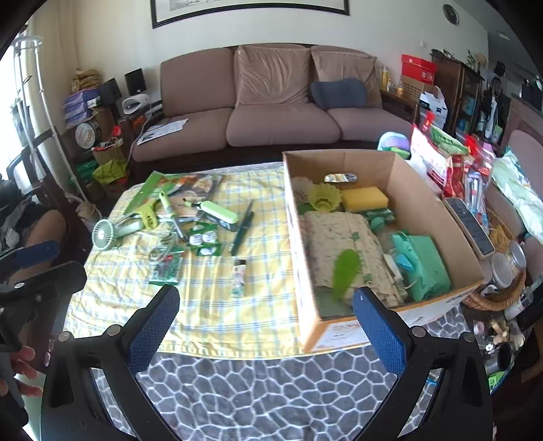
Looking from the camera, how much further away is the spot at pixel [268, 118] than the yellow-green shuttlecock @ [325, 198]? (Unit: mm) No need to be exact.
~651mm.
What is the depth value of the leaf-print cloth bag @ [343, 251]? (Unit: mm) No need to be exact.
~309mm.
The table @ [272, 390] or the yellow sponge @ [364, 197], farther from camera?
The yellow sponge.
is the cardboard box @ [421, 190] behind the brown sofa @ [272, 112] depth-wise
No.
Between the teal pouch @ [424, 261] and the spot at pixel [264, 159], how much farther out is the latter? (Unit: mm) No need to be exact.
~879mm.
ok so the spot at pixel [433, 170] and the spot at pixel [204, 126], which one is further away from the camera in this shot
The spot at pixel [204, 126].
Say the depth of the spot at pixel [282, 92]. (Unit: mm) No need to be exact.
~1257mm.
